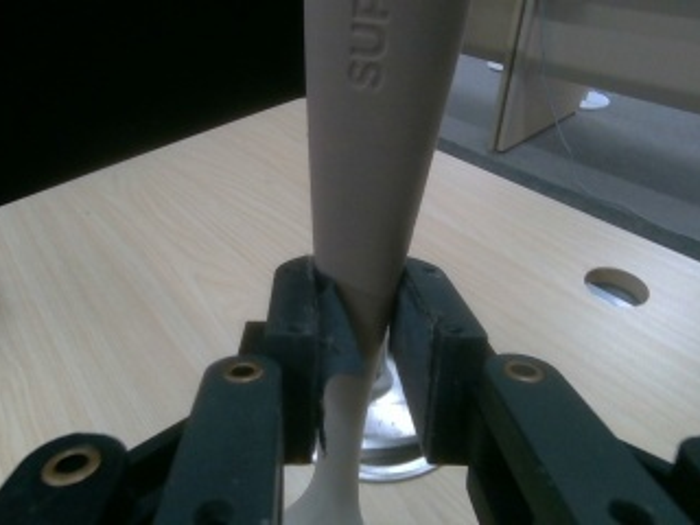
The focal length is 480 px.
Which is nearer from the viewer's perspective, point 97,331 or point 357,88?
point 357,88

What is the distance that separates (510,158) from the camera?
6.568 ft

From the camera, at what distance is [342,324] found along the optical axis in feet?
0.291

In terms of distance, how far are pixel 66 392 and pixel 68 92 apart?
46.3 centimetres

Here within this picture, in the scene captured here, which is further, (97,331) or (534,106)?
(534,106)

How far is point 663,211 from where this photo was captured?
172.9 cm

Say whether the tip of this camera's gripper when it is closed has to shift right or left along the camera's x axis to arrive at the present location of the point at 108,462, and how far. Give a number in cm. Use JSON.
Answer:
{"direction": "left", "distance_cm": 2.9}

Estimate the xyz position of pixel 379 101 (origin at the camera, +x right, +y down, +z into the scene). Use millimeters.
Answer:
(4, -23, 68)

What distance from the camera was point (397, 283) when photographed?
9.5 cm

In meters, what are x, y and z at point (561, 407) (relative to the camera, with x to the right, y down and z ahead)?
(0.028, 0.019, 0.066)

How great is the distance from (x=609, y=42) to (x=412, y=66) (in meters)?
1.831

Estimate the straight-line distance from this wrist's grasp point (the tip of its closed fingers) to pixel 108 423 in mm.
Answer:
294

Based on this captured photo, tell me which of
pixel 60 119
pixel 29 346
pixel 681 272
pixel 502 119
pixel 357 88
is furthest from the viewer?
pixel 502 119

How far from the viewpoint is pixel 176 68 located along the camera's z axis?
0.701m

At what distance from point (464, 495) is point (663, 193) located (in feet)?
6.201

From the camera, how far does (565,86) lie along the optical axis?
2.063m

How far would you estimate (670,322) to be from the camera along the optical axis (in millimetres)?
399

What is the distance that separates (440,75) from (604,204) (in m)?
1.916

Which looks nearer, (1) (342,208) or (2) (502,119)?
(1) (342,208)

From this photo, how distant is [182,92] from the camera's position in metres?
0.722

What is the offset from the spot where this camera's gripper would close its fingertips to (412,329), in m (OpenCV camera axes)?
(0.012, 0.003, -0.026)

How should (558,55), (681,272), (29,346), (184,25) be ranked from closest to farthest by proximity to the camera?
(29,346), (681,272), (184,25), (558,55)

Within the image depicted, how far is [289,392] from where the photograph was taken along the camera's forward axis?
75 millimetres

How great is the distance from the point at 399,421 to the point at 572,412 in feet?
0.899

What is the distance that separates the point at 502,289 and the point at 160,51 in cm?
58.6

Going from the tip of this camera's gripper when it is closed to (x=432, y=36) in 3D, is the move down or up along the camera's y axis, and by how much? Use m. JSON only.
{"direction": "up", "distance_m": 0.038}

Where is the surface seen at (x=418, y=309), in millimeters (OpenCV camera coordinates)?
(12, 8, 84)
